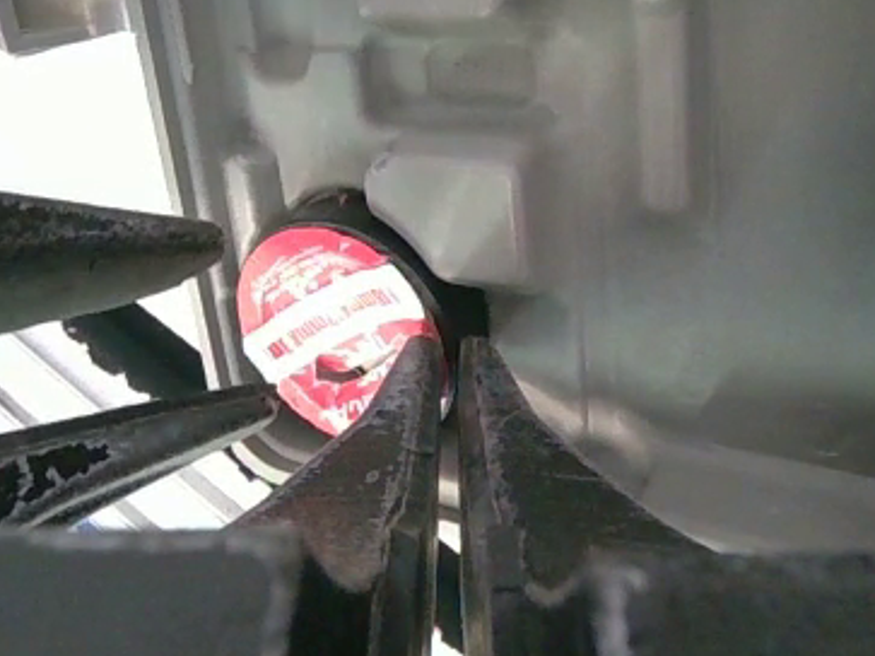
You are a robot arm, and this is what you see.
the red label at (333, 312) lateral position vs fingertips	0.019 m to the left
